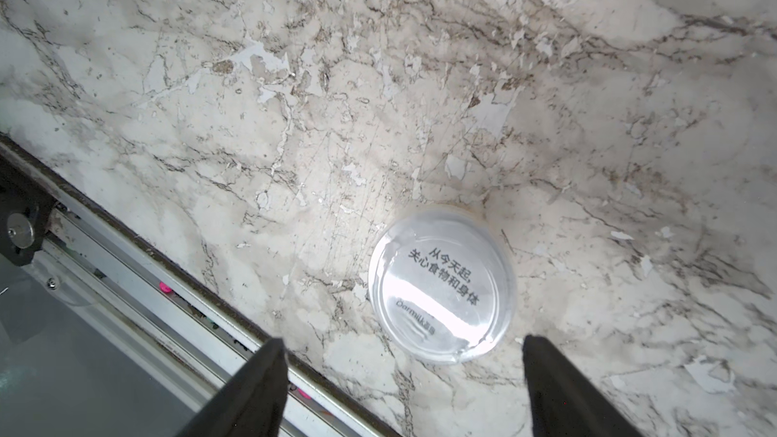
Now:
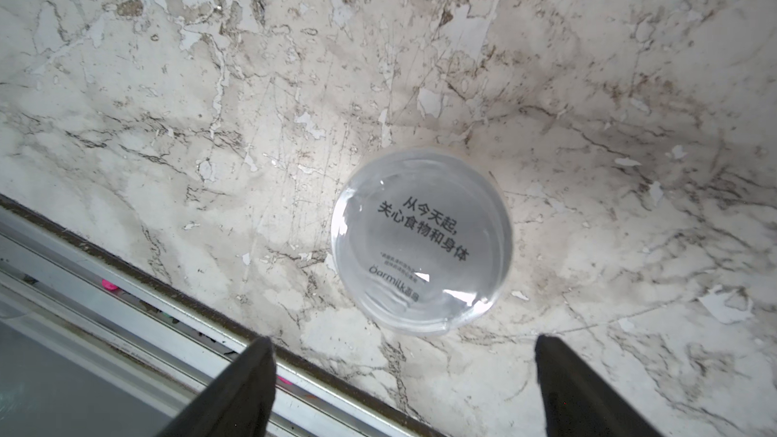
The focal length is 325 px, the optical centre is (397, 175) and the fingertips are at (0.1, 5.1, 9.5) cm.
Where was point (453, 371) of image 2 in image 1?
[456, 405]
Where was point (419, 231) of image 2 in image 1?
[440, 276]
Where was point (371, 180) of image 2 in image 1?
[406, 231]
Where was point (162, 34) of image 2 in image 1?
[244, 89]
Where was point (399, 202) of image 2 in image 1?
[426, 251]
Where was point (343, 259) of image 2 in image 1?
[377, 292]
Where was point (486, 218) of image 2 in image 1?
[493, 273]
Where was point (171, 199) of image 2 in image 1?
[230, 221]
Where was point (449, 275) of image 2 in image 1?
[461, 316]
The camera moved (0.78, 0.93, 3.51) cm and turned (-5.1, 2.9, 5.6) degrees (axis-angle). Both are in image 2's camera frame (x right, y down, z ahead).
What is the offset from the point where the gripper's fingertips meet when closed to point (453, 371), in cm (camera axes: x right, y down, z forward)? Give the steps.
Match in image 1: (456, 405)
Lens distortion: small, but non-square pixels can throw off triangulation
Estimated depth ≈ 20.4 cm
Right of the camera ≈ 3.5 cm
Down from the camera ≈ 11.5 cm
Offset = (right, down, depth) - fingertips = (3.5, 11.5, 20.4) - (0.1, 5.1, 9.5) = (3.4, 6.4, 10.9) cm
Between the fingers? no
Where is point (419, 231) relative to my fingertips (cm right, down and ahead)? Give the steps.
Match in image 1: (440, 276)
Lens distortion: small, but non-square pixels can throw off triangulation
Estimated depth ≈ 12.5 cm
Right of the camera ≈ 0.8 cm
Down from the camera ≈ 2.0 cm
Offset = (right, down, depth) - fingertips = (0.8, 2.0, 12.5) - (0.1, 5.1, 9.5) = (0.7, -3.1, 3.0) cm
Between the fingers? no
